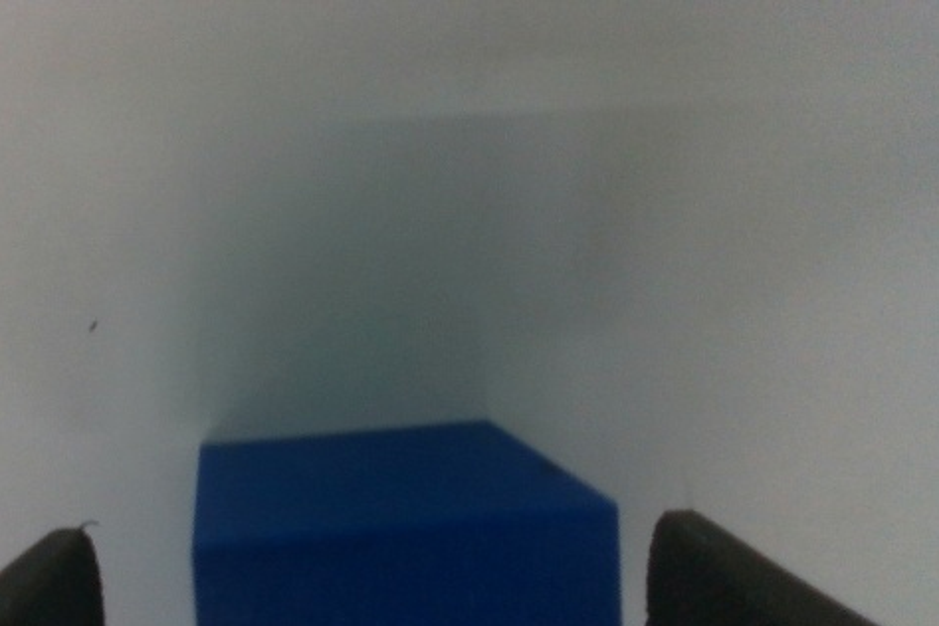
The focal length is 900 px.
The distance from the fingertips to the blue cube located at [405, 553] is 0.010 m.
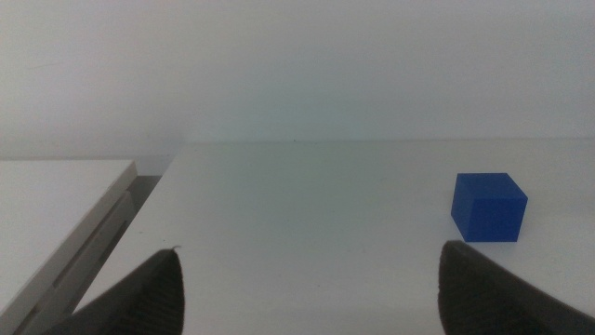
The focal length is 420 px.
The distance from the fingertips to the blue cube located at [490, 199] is 0.321 m.
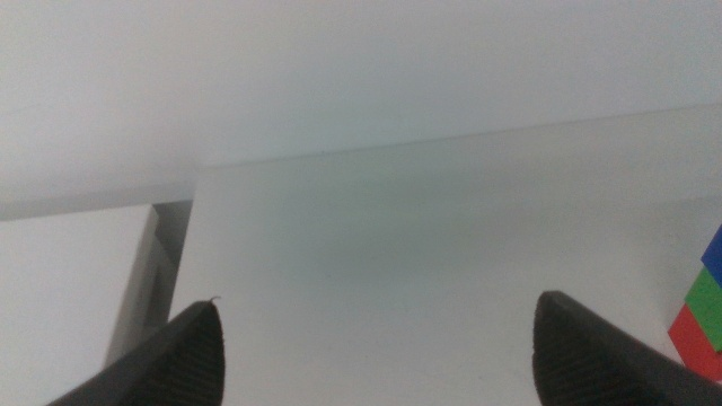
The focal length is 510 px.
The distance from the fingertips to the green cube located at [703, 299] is 0.399 m.
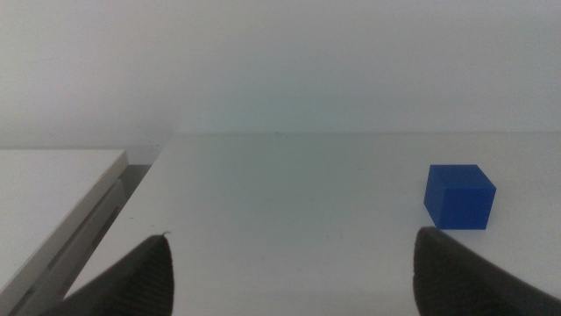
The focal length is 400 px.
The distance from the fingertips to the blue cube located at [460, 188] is 0.321 m.
